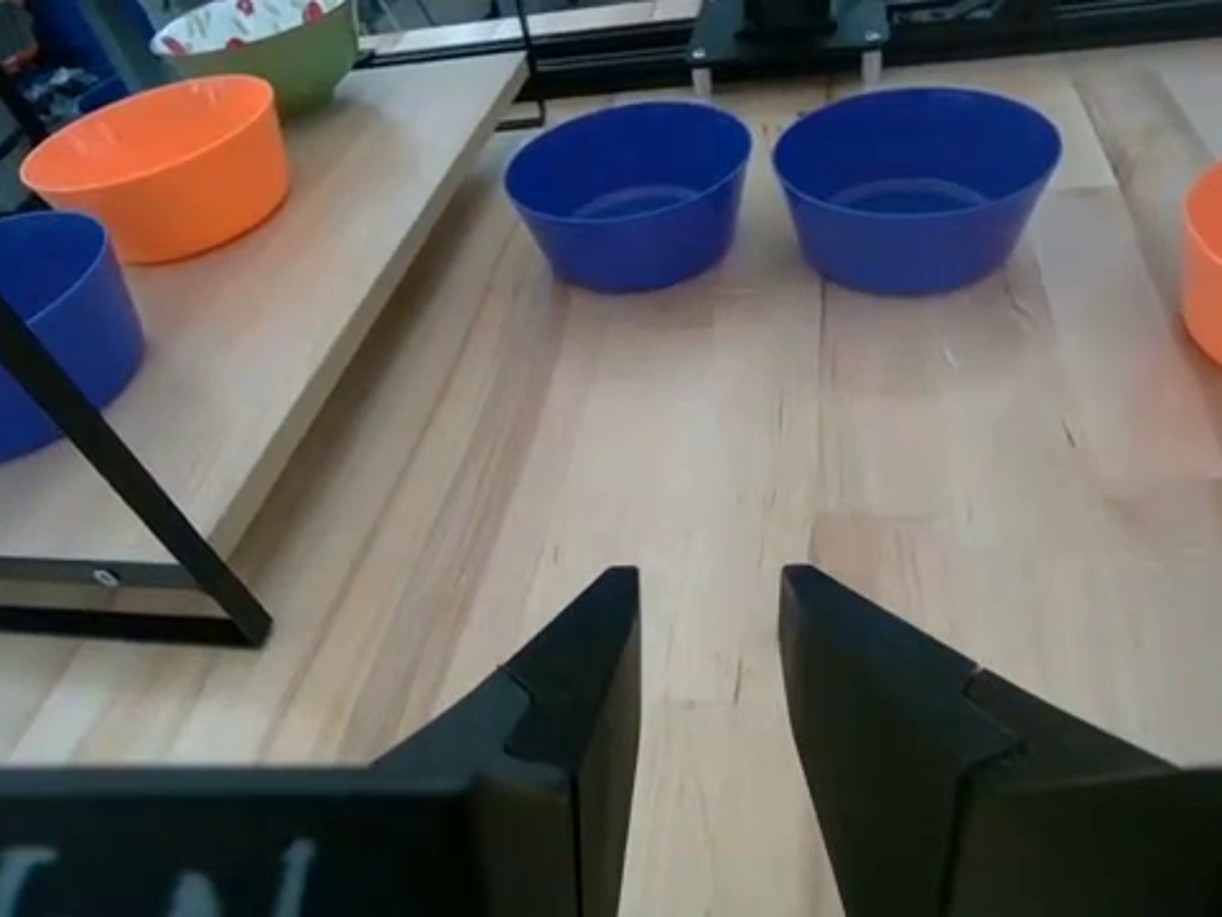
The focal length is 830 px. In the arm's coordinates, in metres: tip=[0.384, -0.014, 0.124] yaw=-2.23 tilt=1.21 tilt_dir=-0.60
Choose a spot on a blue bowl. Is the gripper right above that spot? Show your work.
Blue bowl: pixel (915, 166)
Going straight down, the gripper lands: below the picture
Error right in the picture ~ 0.118 m
Error up in the picture ~ 0.351 m
Picture right, in the arm's axes = (cos(yaw), sin(yaw)) = (cos(-2.23), sin(-2.23)) = (-0.612, -0.790)
Picture up, in the arm's axes = (-sin(yaw), cos(yaw)) = (0.790, -0.612)
Move = error right * picture right + error up * picture up = 0.118 * (-0.612, -0.790) + 0.351 * (0.790, -0.612) = (0.205, -0.308) m
Goal = tip + move = (0.384, -0.014) + (0.205, -0.308) = (0.589, -0.322) m
Length of the move = sqrt(0.205**2 + (-0.308)**2) = 0.370 m
Lined up (within 0.02 m)? 0.370 >= 0.02, so no
